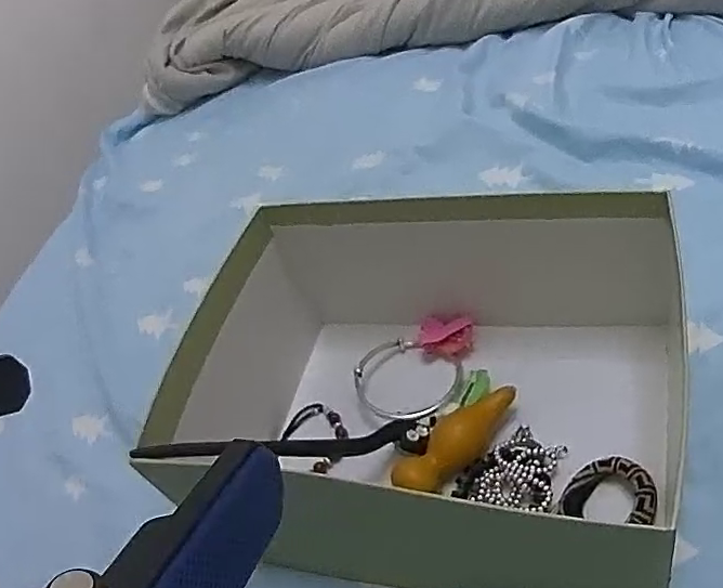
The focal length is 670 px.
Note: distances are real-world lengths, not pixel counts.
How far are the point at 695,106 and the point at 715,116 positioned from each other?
23 millimetres

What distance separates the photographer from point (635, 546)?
209 mm

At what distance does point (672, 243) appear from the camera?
0.962 ft

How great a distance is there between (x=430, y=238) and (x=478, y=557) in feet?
0.60

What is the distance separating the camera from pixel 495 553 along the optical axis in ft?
0.82

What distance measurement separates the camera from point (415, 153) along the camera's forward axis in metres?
0.56

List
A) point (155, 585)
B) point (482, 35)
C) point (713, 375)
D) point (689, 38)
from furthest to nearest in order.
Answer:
point (482, 35)
point (689, 38)
point (713, 375)
point (155, 585)

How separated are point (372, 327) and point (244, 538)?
357mm

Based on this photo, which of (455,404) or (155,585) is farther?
(455,404)

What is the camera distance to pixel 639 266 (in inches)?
13.39

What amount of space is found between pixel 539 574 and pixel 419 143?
0.41 meters

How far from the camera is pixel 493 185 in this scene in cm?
51.6

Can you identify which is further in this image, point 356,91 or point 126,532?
point 356,91

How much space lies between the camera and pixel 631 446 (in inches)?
12.94

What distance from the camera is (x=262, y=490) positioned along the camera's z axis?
0.339ft

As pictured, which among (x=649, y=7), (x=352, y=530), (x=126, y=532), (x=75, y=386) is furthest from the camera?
(x=649, y=7)

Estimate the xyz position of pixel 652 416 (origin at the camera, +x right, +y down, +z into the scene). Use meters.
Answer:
(0.156, 0.069, 0.336)

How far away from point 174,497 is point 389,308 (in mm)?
191

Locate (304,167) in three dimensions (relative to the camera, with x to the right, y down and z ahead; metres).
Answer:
(-0.057, -0.119, 0.633)

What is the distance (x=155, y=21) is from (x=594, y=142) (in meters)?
1.30

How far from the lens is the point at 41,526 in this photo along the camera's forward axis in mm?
433

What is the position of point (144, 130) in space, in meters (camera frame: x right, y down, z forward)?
(-0.300, -0.208, 0.843)

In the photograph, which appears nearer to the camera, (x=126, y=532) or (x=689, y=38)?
(x=126, y=532)
